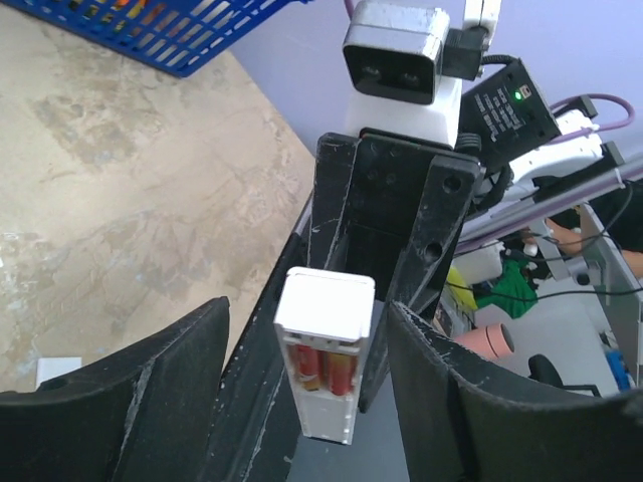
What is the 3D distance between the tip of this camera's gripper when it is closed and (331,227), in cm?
6.3

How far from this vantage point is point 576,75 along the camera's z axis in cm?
61.7

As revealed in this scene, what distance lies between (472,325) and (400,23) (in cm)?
101.4

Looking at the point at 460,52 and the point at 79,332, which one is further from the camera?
the point at 79,332

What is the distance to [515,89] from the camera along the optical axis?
0.23m

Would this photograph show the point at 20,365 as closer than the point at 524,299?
Yes

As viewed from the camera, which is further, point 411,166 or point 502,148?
point 502,148

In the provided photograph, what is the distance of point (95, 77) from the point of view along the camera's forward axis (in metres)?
0.42

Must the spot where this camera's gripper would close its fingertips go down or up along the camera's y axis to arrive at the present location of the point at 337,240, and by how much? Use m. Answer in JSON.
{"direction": "up", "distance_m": 0.026}

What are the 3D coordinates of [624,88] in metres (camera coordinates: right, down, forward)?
(0.472, -0.247, 0.616)

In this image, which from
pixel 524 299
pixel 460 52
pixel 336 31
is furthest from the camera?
pixel 524 299

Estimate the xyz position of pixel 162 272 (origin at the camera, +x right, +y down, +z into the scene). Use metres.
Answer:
(-0.164, 0.028, 0.387)

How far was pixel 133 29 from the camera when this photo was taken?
0.43 meters

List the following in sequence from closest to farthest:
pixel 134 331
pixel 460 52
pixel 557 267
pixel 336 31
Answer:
pixel 460 52 < pixel 134 331 < pixel 336 31 < pixel 557 267

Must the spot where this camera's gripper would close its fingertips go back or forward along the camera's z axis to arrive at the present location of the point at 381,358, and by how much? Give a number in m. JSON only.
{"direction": "forward", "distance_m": 0.031}

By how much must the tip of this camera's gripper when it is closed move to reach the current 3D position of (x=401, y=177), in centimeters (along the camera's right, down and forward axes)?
(4.6, -5.9, 5.3)

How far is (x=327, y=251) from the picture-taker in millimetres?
198

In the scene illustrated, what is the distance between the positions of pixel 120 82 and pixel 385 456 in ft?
1.89

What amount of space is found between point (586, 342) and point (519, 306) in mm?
1554

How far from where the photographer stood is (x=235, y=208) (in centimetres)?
51.4

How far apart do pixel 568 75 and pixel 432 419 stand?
2.340ft

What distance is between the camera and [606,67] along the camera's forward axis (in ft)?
1.98

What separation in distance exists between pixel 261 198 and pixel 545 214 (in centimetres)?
48.7

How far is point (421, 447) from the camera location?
9.4 centimetres

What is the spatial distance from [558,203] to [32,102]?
72.0 centimetres

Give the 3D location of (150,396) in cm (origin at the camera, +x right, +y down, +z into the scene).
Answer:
(-3.6, 3.1, 7.9)

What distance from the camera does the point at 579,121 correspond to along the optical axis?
43.3cm
